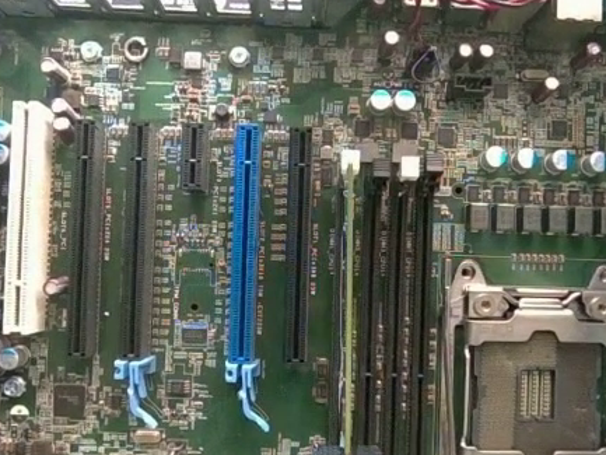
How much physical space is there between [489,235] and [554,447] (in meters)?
0.09

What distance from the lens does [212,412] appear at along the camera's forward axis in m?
0.21

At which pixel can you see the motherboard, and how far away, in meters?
(195, 308), 0.218 meters

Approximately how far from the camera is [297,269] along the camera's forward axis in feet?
0.71

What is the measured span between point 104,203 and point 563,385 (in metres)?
0.20

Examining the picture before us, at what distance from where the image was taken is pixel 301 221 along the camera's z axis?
217 mm

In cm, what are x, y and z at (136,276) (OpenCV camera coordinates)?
(-6.3, 1.9, 21.1)

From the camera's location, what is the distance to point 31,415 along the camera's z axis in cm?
21.5

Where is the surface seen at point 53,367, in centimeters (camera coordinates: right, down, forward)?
(-9.8, 5.5, 21.7)

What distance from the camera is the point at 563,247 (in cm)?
22.1

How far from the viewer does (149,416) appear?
0.20 metres

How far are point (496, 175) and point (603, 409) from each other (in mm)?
104

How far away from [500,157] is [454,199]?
0.02 meters

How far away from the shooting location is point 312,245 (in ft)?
0.72

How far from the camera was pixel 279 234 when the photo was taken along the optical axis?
221 mm
